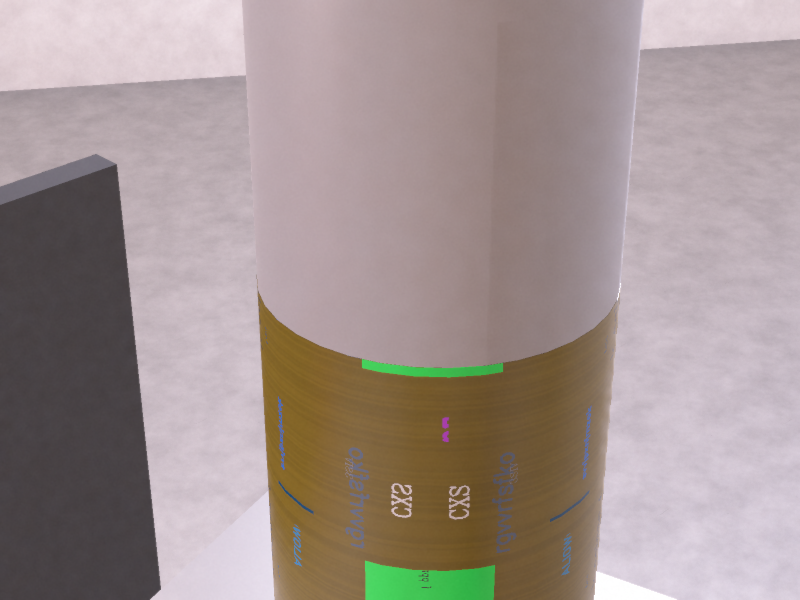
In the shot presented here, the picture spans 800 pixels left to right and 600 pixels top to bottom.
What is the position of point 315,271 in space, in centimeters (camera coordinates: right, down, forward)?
(-1.8, -0.6, 31.6)

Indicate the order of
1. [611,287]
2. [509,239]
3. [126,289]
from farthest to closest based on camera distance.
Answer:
1. [126,289]
2. [611,287]
3. [509,239]

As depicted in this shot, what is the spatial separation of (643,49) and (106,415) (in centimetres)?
328.7

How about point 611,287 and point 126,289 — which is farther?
point 126,289

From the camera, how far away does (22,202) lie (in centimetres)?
77.7

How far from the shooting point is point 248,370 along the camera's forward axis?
2533 millimetres

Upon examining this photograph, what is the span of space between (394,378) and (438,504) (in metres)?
0.04

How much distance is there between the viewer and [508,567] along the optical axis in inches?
13.69

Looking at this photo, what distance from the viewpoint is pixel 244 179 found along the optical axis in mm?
3226

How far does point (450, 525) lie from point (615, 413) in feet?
6.93

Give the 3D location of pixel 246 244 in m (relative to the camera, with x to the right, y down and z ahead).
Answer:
(-0.311, -0.112, 2.951)

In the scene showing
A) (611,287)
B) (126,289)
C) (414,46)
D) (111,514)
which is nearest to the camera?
(414,46)

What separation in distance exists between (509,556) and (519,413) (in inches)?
1.59

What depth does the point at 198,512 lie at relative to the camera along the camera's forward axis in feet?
7.17

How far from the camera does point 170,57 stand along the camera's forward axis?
12.243ft

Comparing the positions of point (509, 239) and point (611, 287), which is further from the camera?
point (611, 287)

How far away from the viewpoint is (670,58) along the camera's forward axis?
3900mm

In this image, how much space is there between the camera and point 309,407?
1.102 feet

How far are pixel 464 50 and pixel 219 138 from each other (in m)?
3.19

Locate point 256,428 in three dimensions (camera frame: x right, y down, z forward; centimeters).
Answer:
(-23.4, 21.0, 237.8)

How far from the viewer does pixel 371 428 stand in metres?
0.33

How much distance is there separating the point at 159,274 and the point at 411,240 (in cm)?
258.1
